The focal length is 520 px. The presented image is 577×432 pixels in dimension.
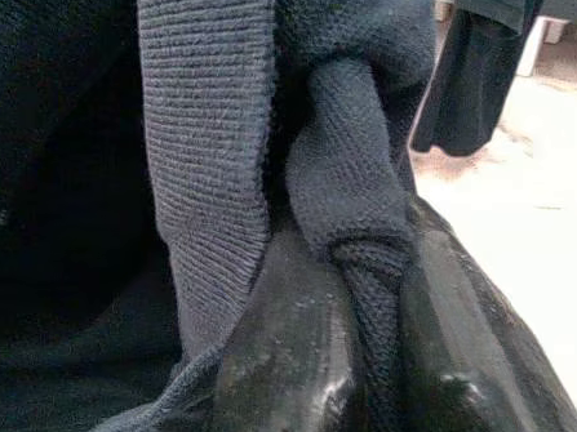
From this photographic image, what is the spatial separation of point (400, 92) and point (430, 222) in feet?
0.07

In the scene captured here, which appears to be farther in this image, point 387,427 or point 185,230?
point 185,230

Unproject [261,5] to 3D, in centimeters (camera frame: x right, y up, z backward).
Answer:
(-0.3, 2.7, -6.7)

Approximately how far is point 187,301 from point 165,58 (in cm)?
4.3

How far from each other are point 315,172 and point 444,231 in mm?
20

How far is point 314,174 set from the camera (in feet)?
0.23

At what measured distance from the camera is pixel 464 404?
5.3 centimetres

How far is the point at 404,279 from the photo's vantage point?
0.07m

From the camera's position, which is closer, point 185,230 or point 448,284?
point 448,284

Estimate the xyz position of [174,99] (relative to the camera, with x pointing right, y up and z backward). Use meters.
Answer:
(-0.017, 0.017, -0.079)

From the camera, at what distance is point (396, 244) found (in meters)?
0.07

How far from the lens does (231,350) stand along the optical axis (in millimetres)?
61

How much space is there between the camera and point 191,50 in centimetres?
7.4

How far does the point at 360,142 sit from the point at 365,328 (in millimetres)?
25

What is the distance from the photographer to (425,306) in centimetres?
6.1

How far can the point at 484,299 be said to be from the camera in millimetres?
64

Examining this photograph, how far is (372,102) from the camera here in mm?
73

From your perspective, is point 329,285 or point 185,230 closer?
point 329,285

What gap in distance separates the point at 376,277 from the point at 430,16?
0.04m

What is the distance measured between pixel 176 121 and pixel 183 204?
0.046 ft

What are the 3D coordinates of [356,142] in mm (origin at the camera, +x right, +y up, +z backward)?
(9, 10, -70)
